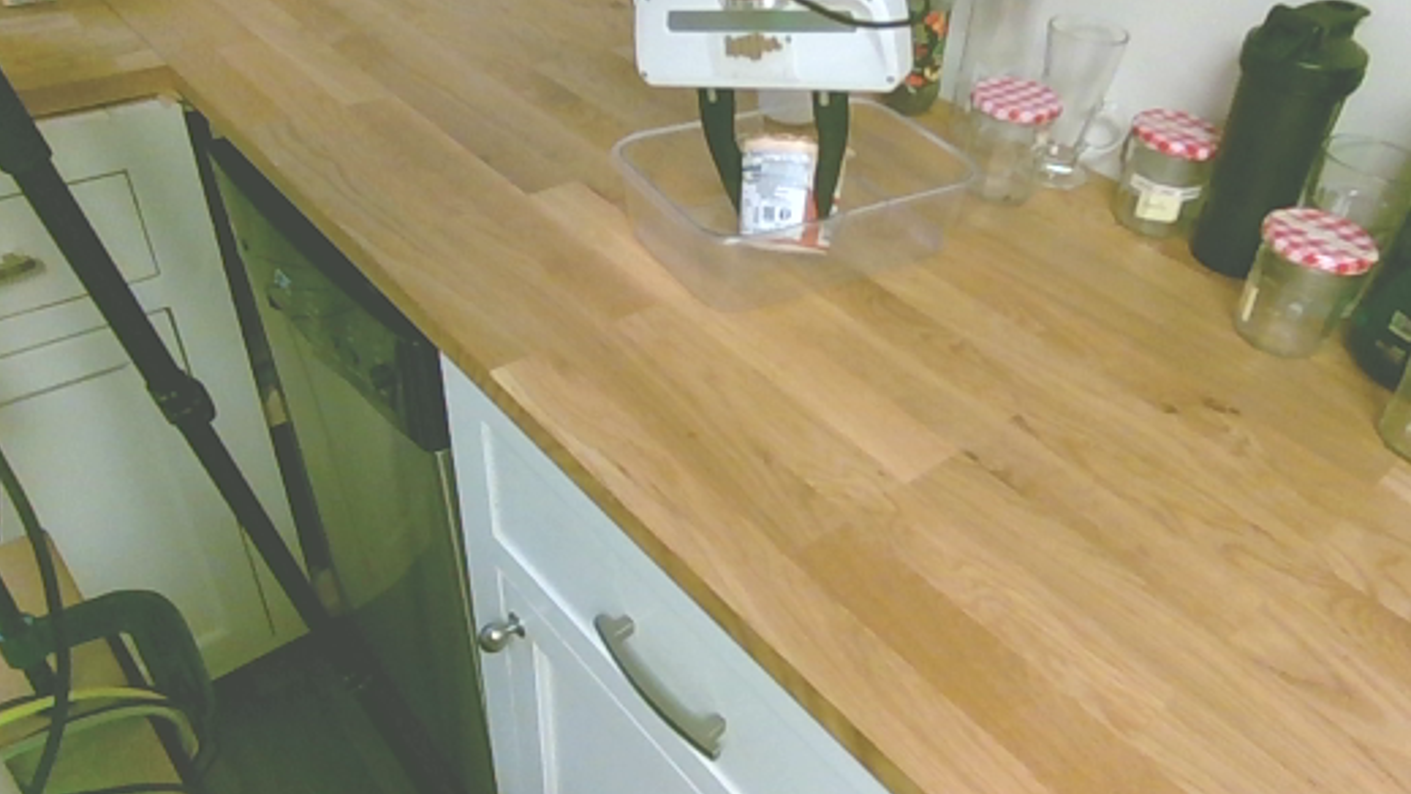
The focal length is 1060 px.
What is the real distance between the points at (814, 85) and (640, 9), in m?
0.14
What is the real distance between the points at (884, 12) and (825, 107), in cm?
8.4
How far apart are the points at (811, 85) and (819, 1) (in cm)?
6.1
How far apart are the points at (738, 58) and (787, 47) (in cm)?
3.8
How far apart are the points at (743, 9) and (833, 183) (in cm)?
13.6
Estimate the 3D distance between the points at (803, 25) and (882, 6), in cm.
6.0
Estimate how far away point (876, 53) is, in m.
0.70
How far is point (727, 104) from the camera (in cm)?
76.7
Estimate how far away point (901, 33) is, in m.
0.70
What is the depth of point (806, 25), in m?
0.71
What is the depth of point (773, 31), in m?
0.72
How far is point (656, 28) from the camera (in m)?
0.75
